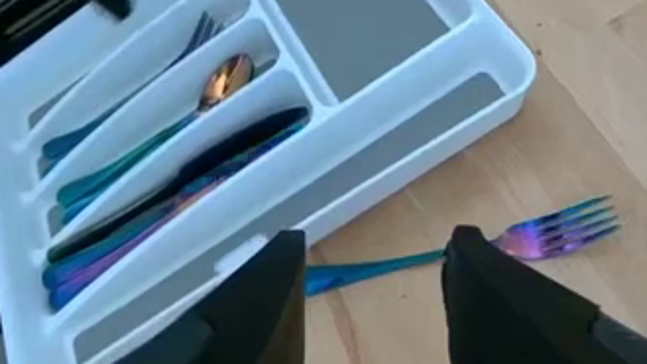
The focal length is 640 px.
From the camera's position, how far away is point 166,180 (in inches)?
18.44

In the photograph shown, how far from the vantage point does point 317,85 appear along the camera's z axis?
44.7 cm

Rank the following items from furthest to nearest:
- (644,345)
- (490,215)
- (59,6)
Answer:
(59,6) > (490,215) > (644,345)

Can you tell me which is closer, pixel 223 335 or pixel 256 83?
pixel 223 335

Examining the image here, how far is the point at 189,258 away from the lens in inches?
17.51

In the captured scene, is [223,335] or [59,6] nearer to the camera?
[223,335]

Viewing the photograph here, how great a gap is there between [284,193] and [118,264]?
0.124 metres

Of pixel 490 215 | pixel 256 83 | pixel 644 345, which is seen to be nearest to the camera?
pixel 644 345

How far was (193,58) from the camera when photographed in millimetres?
479

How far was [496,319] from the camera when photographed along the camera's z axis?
8.1cm

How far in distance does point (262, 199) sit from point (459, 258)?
1.108ft

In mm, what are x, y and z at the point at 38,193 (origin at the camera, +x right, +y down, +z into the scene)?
(-234, 10, 519)

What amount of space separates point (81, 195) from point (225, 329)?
1.541 ft

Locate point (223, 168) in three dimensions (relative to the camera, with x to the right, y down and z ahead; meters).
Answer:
(-0.072, -0.010, 0.458)

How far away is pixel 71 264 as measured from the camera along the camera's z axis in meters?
0.477

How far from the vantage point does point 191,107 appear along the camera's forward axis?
1.617ft

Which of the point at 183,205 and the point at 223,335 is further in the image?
the point at 183,205

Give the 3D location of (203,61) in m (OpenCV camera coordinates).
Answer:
(-0.092, -0.092, 0.480)

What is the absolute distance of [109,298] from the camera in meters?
0.449

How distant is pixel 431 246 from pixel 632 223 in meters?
0.114

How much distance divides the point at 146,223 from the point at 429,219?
205 millimetres

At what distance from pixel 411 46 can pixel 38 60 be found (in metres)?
0.331

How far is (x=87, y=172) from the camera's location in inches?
20.08
